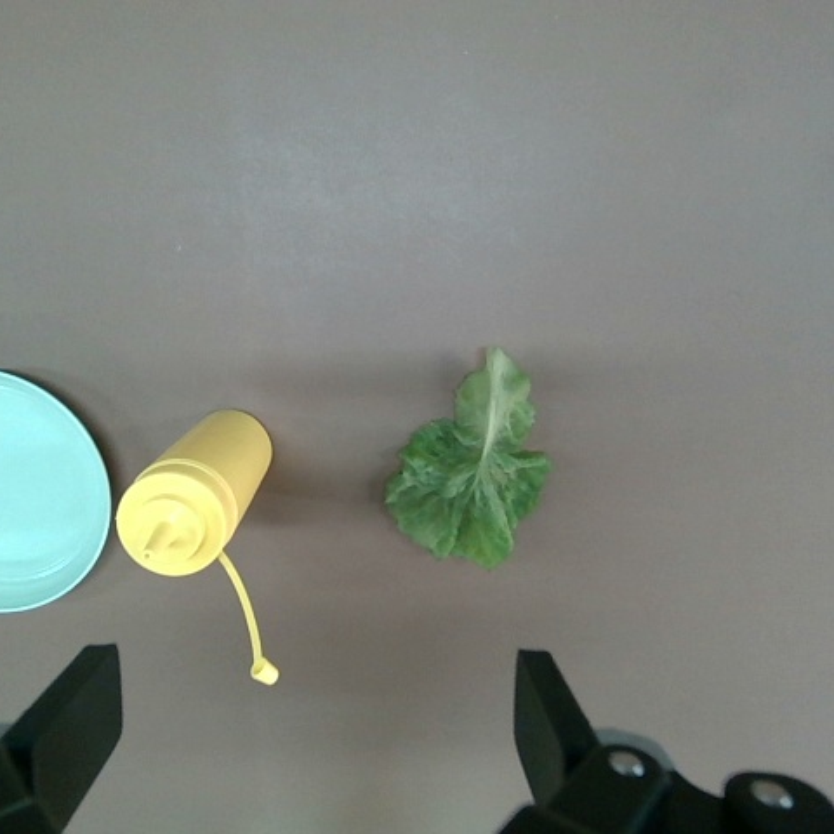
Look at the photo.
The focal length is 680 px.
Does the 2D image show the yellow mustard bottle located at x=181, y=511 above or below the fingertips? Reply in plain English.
The yellow mustard bottle located at x=181, y=511 appears above the fingertips in the 2D image.
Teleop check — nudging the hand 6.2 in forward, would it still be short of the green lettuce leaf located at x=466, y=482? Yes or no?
yes
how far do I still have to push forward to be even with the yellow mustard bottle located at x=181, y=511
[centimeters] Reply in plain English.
Along the gripper's pointing direction, the yellow mustard bottle located at x=181, y=511 lies ahead of the fingertips by 19.7 cm.
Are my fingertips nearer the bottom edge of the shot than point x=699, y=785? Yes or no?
No.
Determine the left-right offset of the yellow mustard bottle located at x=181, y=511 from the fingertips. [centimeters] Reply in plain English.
Compared with the fingertips, the yellow mustard bottle located at x=181, y=511 sits off to the side by 8.8 cm left.
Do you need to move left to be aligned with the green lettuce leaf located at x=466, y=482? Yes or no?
no
